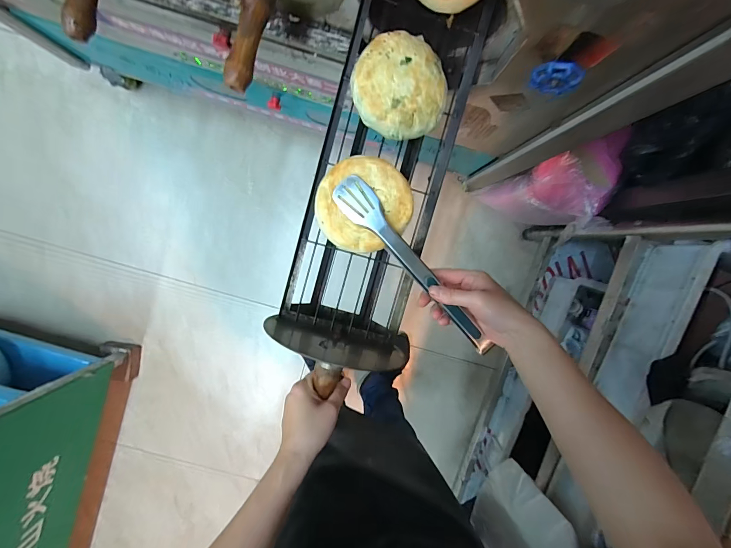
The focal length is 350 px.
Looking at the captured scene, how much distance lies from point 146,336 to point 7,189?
0.64 m

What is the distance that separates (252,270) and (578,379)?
1.02m

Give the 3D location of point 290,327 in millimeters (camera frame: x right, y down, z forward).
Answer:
(-102, 72, 470)

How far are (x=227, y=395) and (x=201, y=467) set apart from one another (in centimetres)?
27.3

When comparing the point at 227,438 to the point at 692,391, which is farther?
the point at 227,438

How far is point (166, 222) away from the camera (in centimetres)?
115.1

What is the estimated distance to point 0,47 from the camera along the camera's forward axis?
107.3 centimetres

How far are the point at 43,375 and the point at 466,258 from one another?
134.6cm

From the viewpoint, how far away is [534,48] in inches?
15.41

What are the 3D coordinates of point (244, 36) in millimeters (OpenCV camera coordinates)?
(-142, -278, 407)

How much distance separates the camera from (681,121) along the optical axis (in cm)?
66.7

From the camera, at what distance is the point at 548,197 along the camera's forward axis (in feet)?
2.71

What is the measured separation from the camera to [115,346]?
1152 millimetres

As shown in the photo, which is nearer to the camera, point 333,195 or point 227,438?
point 333,195

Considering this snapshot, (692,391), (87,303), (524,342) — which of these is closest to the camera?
(524,342)

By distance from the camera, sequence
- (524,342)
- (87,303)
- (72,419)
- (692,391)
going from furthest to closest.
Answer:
(87,303) → (72,419) → (692,391) → (524,342)

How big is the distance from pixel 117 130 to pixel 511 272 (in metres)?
1.39

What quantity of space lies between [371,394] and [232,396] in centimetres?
51.7

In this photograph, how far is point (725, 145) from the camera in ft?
2.19

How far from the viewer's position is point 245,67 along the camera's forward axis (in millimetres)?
410

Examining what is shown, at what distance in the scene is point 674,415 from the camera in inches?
21.54

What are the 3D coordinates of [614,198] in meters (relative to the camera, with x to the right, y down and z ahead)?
(0.591, -0.179, 0.821)

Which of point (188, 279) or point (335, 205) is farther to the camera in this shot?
point (188, 279)
